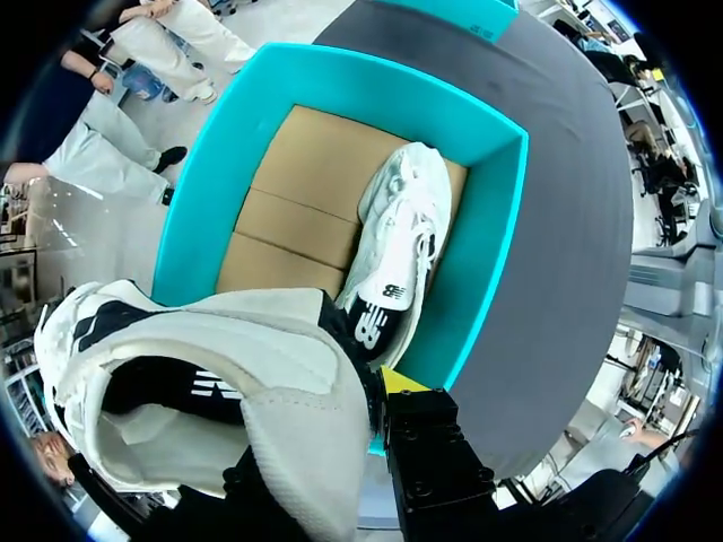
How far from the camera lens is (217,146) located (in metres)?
0.179

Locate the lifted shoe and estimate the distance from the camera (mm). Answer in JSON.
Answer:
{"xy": [225, 360], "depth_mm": 68}

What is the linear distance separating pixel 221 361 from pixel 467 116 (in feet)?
0.934

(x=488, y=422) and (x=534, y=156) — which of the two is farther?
(x=488, y=422)

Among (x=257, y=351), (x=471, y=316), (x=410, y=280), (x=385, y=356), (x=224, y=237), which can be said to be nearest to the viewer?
(x=257, y=351)

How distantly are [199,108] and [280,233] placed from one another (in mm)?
302

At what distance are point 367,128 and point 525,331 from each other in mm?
421

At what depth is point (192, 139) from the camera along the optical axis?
10.88 inches

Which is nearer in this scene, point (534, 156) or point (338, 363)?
point (338, 363)

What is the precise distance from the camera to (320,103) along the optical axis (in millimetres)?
262

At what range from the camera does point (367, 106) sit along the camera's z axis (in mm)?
244

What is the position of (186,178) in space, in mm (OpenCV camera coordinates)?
(-156, -89, 161)

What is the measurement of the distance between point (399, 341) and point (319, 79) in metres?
0.313

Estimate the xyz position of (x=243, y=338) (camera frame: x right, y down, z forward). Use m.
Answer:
(-0.042, 0.022, 0.077)

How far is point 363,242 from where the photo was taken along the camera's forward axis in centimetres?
23.0

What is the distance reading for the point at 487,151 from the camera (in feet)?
0.771

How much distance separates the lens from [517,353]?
346 millimetres

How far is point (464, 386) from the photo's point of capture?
0.345 metres
